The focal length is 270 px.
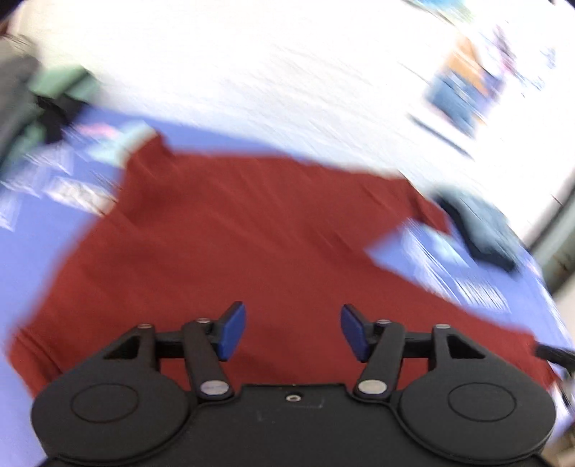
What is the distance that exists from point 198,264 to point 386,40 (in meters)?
0.510

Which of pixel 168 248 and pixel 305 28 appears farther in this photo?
pixel 305 28

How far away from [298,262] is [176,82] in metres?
0.443

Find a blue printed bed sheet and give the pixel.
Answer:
(43, 244)

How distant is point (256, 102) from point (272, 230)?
31.4 centimetres

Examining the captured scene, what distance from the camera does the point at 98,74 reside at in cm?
37.3

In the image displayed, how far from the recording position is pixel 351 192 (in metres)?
0.432

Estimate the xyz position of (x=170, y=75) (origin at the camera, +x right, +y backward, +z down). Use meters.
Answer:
(-0.248, -0.411, -0.340)

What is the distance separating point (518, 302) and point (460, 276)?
22.3cm

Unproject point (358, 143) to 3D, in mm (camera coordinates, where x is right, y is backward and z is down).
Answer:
(133, -535, -219)

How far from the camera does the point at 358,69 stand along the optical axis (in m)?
0.427

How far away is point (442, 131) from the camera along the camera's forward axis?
50.6cm

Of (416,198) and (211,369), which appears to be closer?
(211,369)

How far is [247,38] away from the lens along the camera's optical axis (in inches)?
14.97

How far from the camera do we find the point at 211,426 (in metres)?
0.046

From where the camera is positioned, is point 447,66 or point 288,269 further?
point 447,66

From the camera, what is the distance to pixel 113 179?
275 mm

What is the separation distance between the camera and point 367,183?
477 mm
